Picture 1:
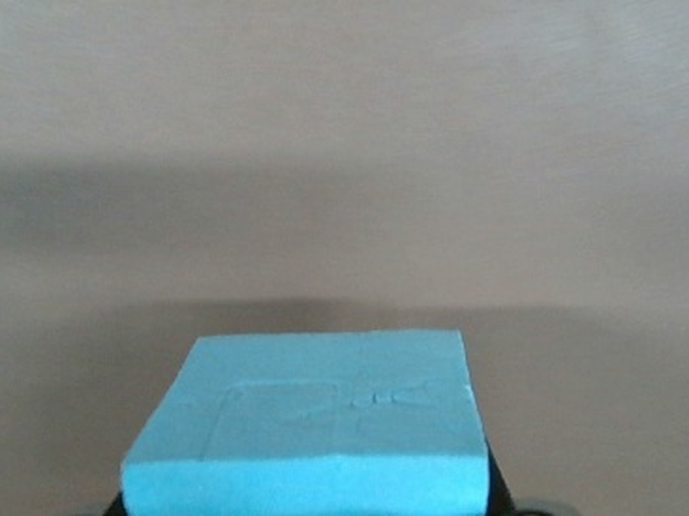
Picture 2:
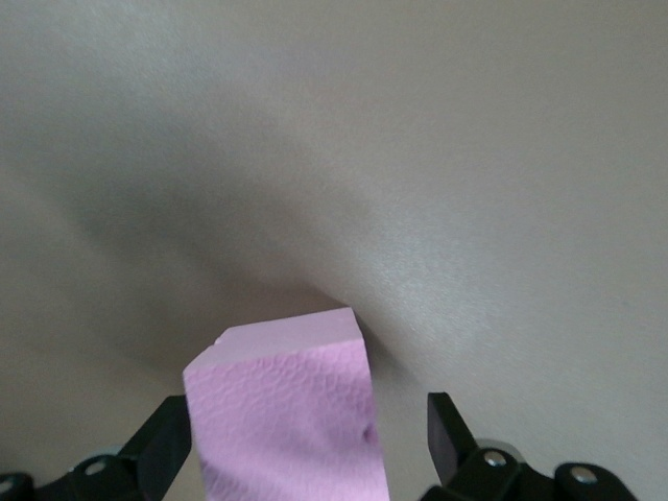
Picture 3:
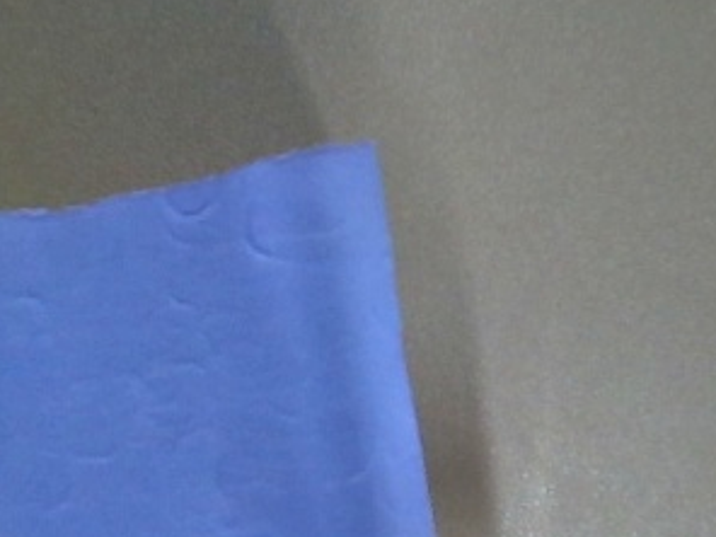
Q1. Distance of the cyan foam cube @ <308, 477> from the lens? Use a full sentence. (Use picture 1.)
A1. The cyan foam cube @ <308, 477> is at a depth of 126 millimeters.

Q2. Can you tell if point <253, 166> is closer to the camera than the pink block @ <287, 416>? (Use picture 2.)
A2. No

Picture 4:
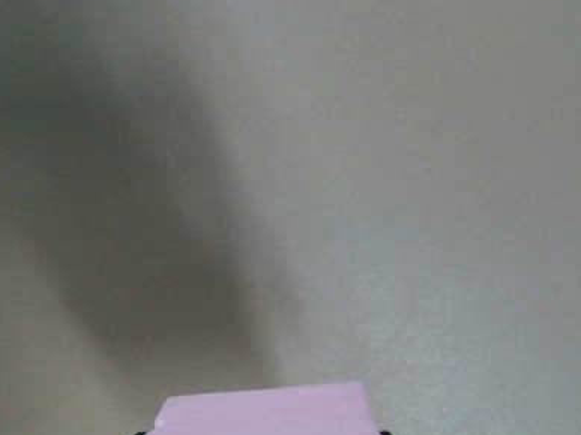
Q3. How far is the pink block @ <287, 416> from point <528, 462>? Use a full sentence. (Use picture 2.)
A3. Point <528, 462> lies at a distance from the pink block @ <287, 416> of about 142 millimeters.

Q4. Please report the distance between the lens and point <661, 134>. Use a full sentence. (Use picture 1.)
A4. From where the picture was taken, point <661, 134> is about 221 millimeters away.

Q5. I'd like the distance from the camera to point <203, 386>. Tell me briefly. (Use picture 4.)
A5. By my estimate, point <203, 386> is 271 millimeters from the camera.

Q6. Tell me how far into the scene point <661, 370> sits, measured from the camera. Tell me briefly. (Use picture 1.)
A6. Point <661, 370> is at a depth of 236 millimeters.

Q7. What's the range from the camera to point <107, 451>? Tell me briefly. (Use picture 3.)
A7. Point <107, 451> sits 111 millimeters from the camera.

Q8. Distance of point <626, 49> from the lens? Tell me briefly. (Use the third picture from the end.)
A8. The z-distance from the camera to point <626, 49> is 192 millimeters.

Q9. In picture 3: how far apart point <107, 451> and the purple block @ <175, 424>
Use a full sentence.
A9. The purple block @ <175, 424> lies at a distance from point <107, 451> of about 9 millimeters.

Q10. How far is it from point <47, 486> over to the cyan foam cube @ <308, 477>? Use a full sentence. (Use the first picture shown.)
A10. The estimated distance from the cyan foam cube @ <308, 477> to point <47, 486> is 165 millimeters.

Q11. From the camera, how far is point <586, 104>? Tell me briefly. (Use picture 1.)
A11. By my estimate, point <586, 104> is 221 millimeters from the camera.

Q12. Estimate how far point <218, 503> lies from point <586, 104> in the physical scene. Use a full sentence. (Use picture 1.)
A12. The direct distance between point <586, 104> and point <218, 503> works out to 162 millimeters.

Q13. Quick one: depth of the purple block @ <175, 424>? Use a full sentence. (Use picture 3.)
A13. The z-distance from the camera to the purple block @ <175, 424> is 112 millimeters.

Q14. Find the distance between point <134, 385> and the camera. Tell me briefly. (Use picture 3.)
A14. Measured from the camera, point <134, 385> is 112 millimeters away.

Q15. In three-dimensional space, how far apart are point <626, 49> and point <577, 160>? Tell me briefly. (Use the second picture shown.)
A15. The Euclidean distance from point <626, 49> to point <577, 160> measures 58 millimeters.

